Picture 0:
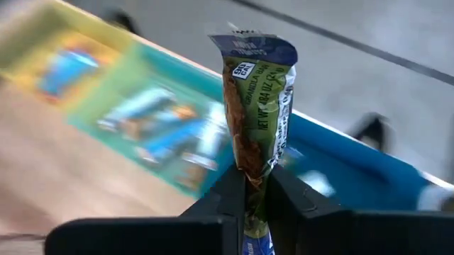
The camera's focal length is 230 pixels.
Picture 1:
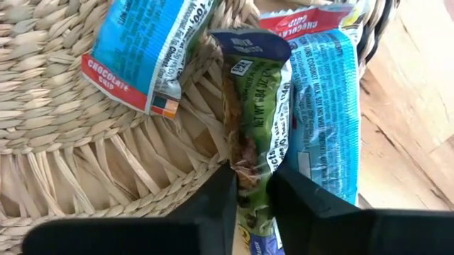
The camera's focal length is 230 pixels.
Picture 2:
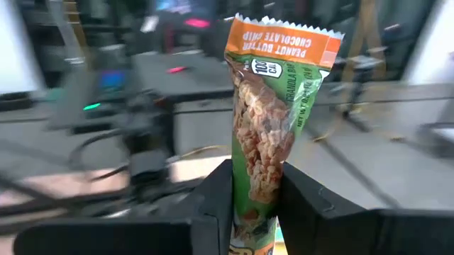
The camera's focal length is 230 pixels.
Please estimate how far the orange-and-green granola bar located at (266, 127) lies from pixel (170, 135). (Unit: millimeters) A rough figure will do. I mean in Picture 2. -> Around 854 mm.
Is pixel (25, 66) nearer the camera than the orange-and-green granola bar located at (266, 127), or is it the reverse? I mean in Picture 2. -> The orange-and-green granola bar located at (266, 127).
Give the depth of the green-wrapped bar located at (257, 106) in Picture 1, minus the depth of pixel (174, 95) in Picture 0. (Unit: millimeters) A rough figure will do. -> -370 mm.
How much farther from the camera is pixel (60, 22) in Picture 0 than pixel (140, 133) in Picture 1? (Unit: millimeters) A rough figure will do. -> 408 mm.
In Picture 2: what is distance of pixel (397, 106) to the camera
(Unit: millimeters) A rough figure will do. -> Around 3435 mm.
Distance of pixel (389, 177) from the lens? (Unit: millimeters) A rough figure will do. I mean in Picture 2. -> Around 2005 mm.
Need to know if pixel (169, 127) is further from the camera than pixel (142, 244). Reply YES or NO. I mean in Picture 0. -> YES.
